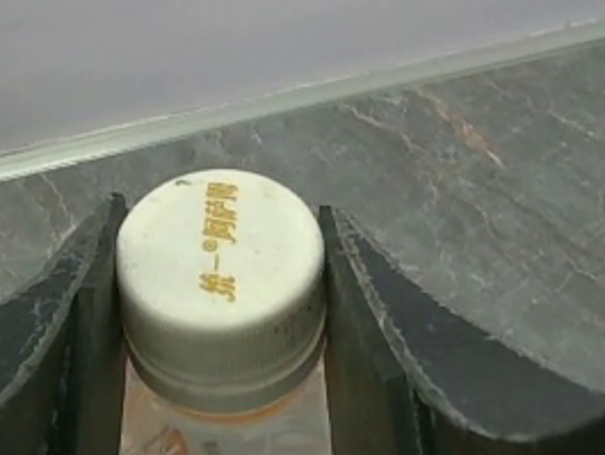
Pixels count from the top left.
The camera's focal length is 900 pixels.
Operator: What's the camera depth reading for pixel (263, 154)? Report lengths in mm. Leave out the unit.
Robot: 456
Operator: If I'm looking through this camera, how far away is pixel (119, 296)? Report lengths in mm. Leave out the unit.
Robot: 122
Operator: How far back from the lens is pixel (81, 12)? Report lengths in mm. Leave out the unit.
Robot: 470
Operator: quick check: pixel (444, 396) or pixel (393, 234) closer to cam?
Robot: pixel (444, 396)
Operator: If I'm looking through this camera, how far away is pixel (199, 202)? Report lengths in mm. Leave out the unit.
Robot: 133
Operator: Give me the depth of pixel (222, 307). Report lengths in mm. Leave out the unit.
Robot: 120
